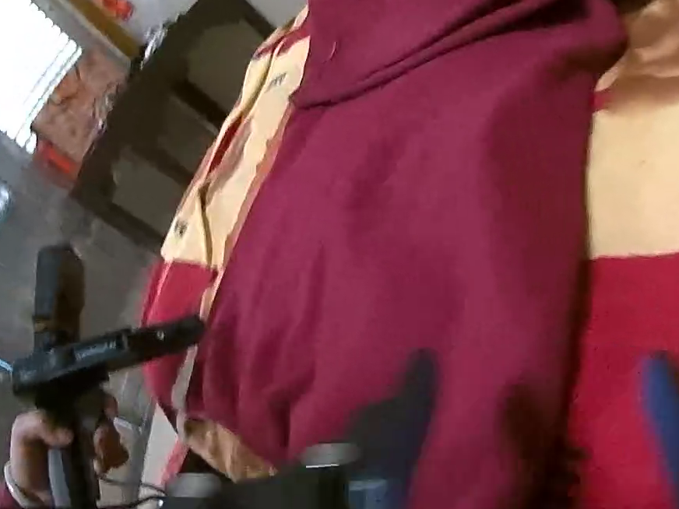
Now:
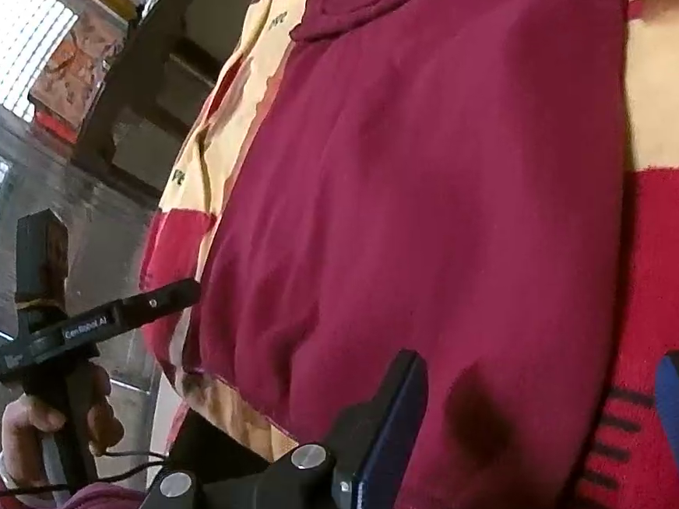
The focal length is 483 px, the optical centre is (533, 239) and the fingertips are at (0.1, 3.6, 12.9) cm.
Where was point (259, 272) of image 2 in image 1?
[259, 330]
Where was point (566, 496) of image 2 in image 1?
out of view
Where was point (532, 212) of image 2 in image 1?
[498, 295]
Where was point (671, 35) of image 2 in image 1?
[630, 127]
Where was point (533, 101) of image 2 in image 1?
[503, 192]
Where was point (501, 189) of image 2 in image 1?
[473, 272]
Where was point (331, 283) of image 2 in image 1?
[325, 347]
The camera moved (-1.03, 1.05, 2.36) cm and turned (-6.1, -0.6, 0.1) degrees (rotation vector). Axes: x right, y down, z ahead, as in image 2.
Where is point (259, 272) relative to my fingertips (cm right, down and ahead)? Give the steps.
Same point in image 1: (259, 330)
Lens distortion: too large to triangulate
Estimated depth ≈ 25.2 cm
Right of the camera ≈ -16.2 cm
Down from the camera ≈ 2.0 cm
Offset = (right, down, depth) - fingertips = (-16.2, 2.0, 25.2) - (0.1, 3.6, 12.9) = (-16.3, -1.6, 12.3) cm
Between the fingers? no
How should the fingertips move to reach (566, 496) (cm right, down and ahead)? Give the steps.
Same point in image 1: out of view, so can't triangulate
Estimated depth ≈ 12.2 cm
Right of the camera ≈ 0.9 cm
Down from the camera ≈ 7.2 cm
Offset = (right, down, depth) - fingertips = (0.9, 7.2, 12.2) - (0.1, 3.6, 12.9) = (0.8, 3.6, -0.7) cm
Between the fingers? no
